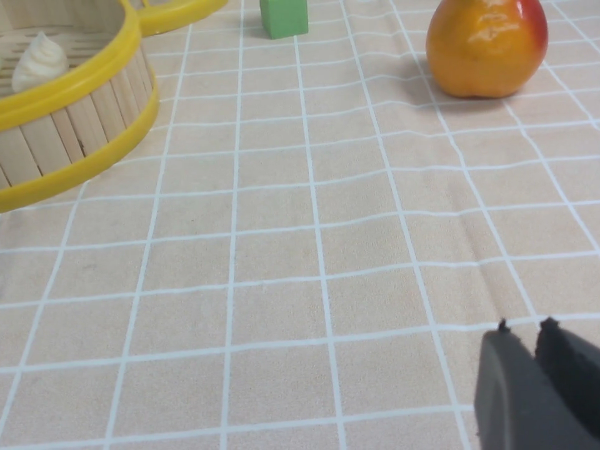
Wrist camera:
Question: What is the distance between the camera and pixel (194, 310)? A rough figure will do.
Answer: Around 28cm.

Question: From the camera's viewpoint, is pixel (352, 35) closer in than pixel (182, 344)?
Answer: No.

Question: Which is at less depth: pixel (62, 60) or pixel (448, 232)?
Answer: Pixel (448, 232).

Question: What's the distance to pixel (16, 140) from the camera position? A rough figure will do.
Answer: Around 33cm.

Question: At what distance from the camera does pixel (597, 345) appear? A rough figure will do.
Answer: Around 25cm.

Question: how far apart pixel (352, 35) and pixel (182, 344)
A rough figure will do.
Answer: Around 33cm.

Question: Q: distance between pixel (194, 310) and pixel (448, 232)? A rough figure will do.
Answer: Around 14cm.

